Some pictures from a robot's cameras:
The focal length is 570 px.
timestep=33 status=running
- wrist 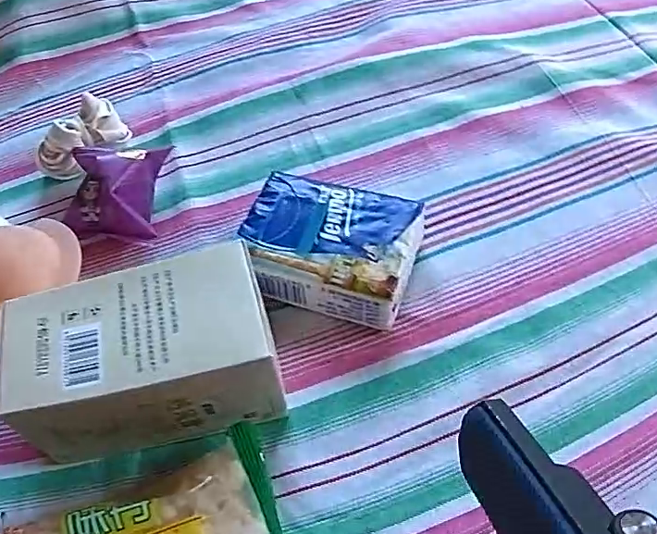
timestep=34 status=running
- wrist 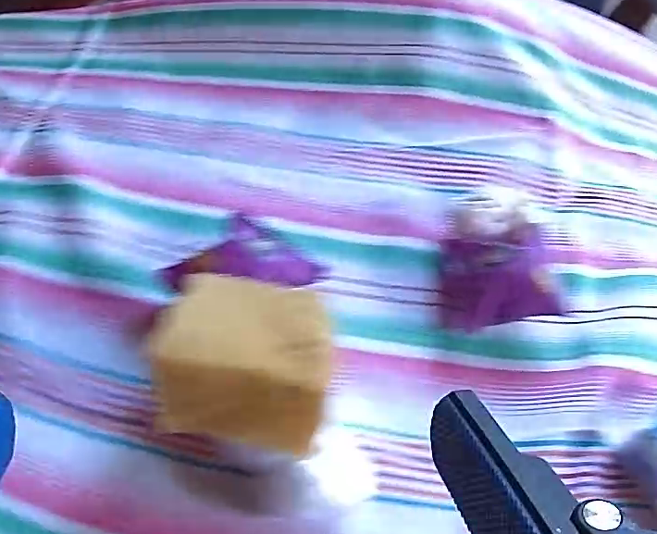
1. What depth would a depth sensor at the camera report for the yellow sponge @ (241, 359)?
approximately 0.180 meters
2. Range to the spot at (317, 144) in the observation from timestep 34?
approximately 0.347 meters
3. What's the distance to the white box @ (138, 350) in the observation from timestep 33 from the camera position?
approximately 0.181 meters
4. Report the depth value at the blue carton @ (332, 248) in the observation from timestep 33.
approximately 0.232 meters
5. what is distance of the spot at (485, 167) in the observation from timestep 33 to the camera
approximately 0.288 meters
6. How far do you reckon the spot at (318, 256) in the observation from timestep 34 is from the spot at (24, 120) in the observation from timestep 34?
approximately 0.228 meters
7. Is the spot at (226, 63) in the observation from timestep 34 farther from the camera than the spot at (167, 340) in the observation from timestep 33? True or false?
true
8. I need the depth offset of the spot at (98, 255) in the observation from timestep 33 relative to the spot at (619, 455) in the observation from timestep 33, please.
approximately 0.073 meters
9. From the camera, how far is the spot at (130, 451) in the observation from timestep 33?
approximately 0.206 meters
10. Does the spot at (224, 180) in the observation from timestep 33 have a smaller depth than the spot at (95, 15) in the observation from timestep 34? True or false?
true
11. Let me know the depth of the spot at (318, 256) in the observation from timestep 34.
approximately 0.297 meters
